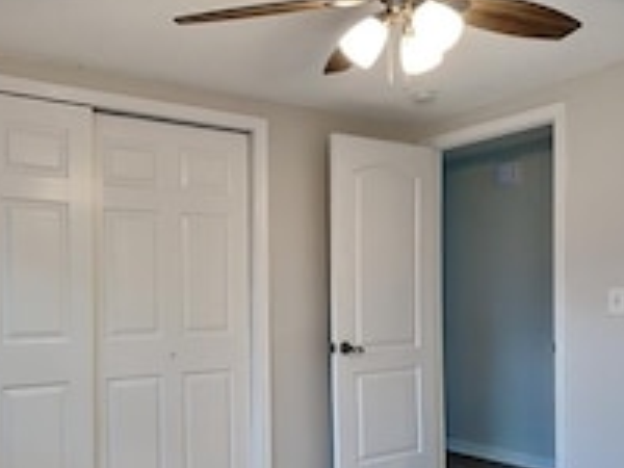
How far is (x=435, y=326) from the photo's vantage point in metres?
3.82

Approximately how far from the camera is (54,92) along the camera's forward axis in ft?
8.82

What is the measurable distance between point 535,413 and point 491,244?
119 centimetres

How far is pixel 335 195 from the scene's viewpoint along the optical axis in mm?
3433

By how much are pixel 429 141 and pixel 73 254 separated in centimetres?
208

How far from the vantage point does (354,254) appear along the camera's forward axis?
3477 mm

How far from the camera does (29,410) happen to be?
2.51 meters

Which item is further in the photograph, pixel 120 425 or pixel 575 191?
pixel 575 191

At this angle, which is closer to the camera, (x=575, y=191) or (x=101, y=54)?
(x=101, y=54)

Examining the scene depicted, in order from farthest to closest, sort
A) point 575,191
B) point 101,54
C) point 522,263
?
1. point 522,263
2. point 575,191
3. point 101,54

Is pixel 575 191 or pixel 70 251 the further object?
pixel 575 191

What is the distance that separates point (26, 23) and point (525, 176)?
3.49 meters

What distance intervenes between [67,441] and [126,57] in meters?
1.58

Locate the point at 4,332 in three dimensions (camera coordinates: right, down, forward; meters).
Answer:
(-1.23, 0.39, 2.48)

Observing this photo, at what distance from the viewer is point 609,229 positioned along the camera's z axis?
3208 mm

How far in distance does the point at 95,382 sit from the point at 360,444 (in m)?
1.41

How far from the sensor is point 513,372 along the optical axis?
16.0ft

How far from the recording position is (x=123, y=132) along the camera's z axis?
2910 mm

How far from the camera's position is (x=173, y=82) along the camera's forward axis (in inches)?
119

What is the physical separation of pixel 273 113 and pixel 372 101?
0.49 m

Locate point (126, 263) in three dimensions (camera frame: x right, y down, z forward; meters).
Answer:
(-0.84, 0.14, 2.86)

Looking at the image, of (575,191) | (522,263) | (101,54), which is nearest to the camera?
(101,54)

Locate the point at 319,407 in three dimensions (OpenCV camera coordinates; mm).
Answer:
(-1, 909, 3453)
